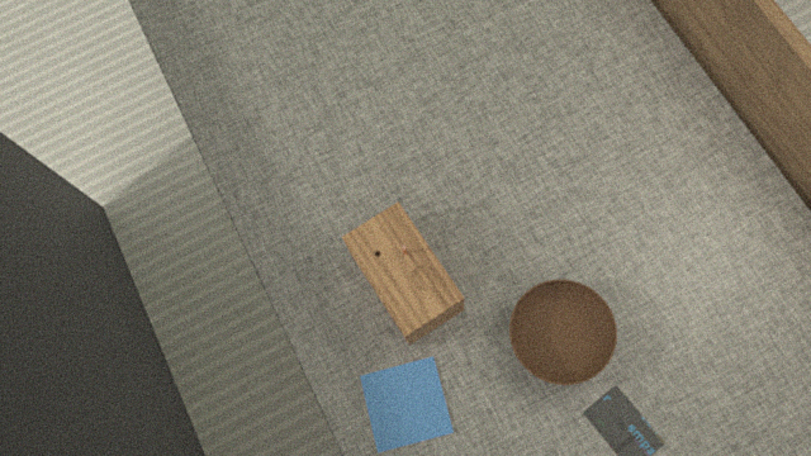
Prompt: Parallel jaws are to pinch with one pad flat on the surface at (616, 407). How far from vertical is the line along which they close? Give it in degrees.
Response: ~0°

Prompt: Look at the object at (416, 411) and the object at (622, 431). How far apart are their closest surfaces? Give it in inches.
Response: ~6 inches

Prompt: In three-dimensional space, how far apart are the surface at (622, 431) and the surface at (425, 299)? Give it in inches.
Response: ~11 inches

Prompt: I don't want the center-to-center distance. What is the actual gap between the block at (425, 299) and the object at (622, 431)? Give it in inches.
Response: ~7 inches

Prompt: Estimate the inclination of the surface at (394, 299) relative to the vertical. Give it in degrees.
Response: ~90°

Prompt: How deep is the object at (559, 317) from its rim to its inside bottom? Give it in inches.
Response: ~1 inch

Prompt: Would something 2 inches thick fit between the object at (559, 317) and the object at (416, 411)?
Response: Yes

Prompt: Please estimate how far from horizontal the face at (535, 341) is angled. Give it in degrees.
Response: ~0°

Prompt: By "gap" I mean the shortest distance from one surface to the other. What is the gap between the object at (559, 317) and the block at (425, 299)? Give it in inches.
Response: ~2 inches

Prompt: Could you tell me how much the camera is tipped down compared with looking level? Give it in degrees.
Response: ~72°

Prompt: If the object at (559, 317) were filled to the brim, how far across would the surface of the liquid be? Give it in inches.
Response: ~5 inches

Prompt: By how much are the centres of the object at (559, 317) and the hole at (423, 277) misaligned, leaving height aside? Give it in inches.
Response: ~7 inches

